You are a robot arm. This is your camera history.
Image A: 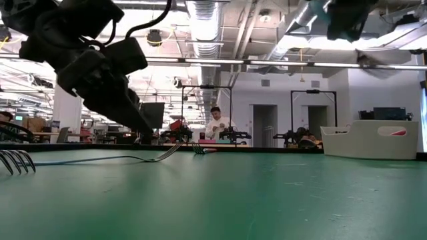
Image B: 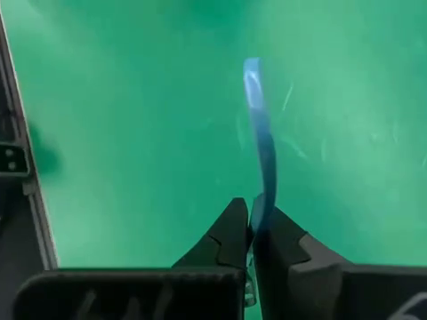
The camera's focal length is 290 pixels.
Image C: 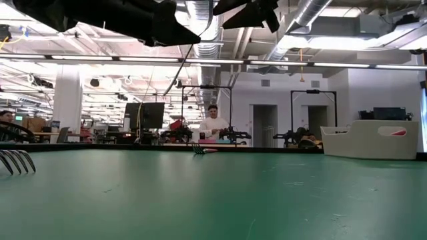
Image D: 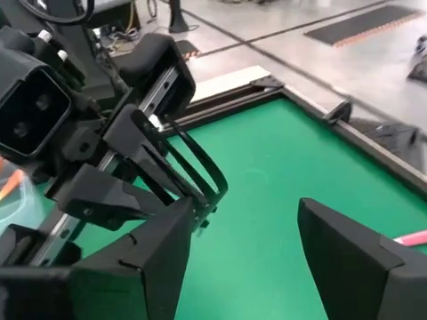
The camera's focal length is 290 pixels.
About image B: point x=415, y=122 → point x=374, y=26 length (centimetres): 10
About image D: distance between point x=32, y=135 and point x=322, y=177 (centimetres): 42
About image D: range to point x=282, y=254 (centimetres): 38
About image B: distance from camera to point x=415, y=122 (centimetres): 25
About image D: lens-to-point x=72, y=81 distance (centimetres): 17
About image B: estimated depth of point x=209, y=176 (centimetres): 31
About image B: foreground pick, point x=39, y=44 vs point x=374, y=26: point x=374, y=26
